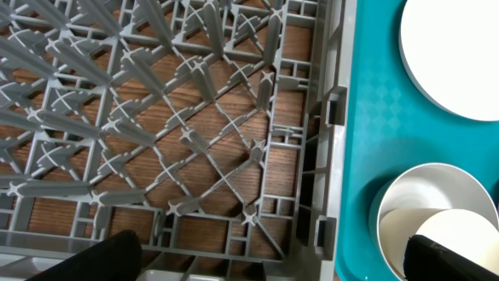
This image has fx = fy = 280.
<question>From the gripper's perspective, how far above or below its aim is the dish rack near 86,41? I need it in inches. A rough figure will do. Just the number. Use signs: + is down.</question>
<answer>-2</answer>
<question>How far past the fingertips, in the pointing direction, is the white cup near 457,228? I need it in inches. A rough figure will do. Just the number.</question>
<answer>4</answer>
<question>How far forward along the tool axis does the teal tray near 404,134 sit relative to the gripper's fingertips? I need it in inches. A rough figure will do. Just the number.</question>
<answer>8</answer>
<question>Relative to my fingertips, how far to the side is the teal tray near 404,134? I need it in inches. A rough figure will do. Just the number. Use signs: + is right.</question>
<answer>+6</answer>
<question>How far must the end effector move forward until its tips are level with the dish rack near 86,41? I need it in inches. A rough figure will do. Just the number.</question>
<answer>9</answer>
